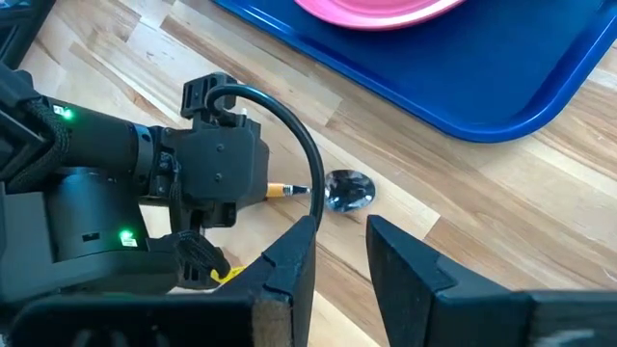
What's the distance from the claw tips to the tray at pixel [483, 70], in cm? 25.8 cm
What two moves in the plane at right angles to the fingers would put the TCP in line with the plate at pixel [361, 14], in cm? Right by 3.5 cm, up by 9.6 cm
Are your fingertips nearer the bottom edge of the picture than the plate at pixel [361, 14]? Yes
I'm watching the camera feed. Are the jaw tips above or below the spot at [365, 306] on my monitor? Above
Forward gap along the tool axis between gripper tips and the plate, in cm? 25.4 cm
